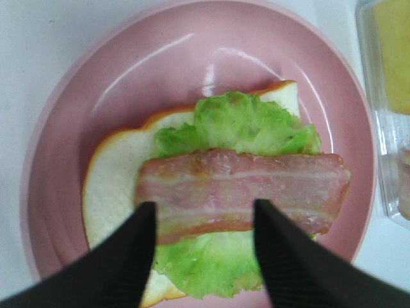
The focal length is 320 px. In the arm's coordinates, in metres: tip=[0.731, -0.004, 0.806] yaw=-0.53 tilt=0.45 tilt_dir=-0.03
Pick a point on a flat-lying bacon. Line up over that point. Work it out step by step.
Flat-lying bacon: at (243, 186)
Going straight down, the gripper lands at: (174, 195)
Offset right in the picture ~ 0.038 m
Offset up in the picture ~ 0.001 m
Picture right, in the arm's axes = (cos(yaw), sin(yaw)) = (cos(-0.53), sin(-0.53)) = (0.863, -0.506)
Picture up, in the arm's axes = (-sin(yaw), cos(yaw)) = (0.506, 0.863)
Move = offset right * picture right + offset up * picture up = 0.038 * (0.863, -0.506) + 0.001 * (0.506, 0.863) = (0.033, -0.018) m
New position = tip + move = (0.731, -0.004) + (0.033, -0.018) = (0.764, -0.022) m
Length of the move = sqrt(0.033**2 + (-0.018)**2) = 0.038 m
Already lined up (within 0.02 m)? 0.038 >= 0.02, so no
